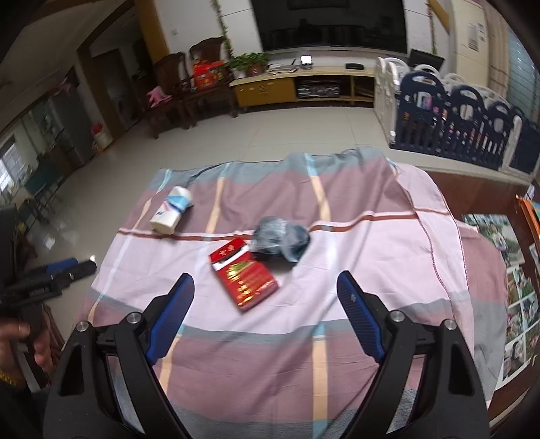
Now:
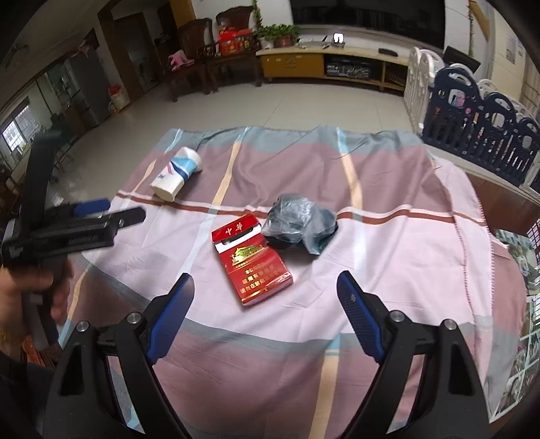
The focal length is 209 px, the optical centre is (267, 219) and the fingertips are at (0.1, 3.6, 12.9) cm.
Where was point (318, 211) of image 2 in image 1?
[291, 227]
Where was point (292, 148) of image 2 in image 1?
[268, 177]
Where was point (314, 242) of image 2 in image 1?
[291, 252]
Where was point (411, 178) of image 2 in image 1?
[372, 187]
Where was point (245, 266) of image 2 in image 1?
[238, 278]
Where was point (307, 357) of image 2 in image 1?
[297, 342]
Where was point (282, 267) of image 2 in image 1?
[268, 275]
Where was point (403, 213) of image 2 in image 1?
[367, 218]
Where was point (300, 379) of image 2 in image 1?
[294, 362]
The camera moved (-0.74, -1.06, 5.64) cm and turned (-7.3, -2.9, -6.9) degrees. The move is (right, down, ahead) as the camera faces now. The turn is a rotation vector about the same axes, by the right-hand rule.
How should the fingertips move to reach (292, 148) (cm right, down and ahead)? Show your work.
Same point in image 1: (268, 177)
Lens distortion: small
Corrected for the turn = (268, 177) rotated by (7.3, 2.9, 6.9) degrees = (286, 149)
Shift in x = 286 - 292 = -6 px, too small to triangulate
Estimated depth ≈ 33.0 cm
Right of the camera ≈ 4.1 cm
Down from the camera ≈ -11.8 cm
Offset = (right, down, depth) - fingertips = (4.1, -11.8, 33.0) - (0.1, 3.6, 12.9) = (4.0, -15.4, 20.1) cm
Would the fingertips close on that exact spot? no
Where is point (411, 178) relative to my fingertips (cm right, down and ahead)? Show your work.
Same point in image 1: (372, 187)
Lens distortion: too large to triangulate
Estimated depth ≈ 24.9 cm
Right of the camera ≈ 21.1 cm
Down from the camera ≈ -6.1 cm
Offset = (right, down, depth) - fingertips = (21.1, -6.1, 24.9) - (0.1, 3.6, 12.9) = (21.0, -9.7, 12.0) cm
Would the fingertips close on that exact spot? no
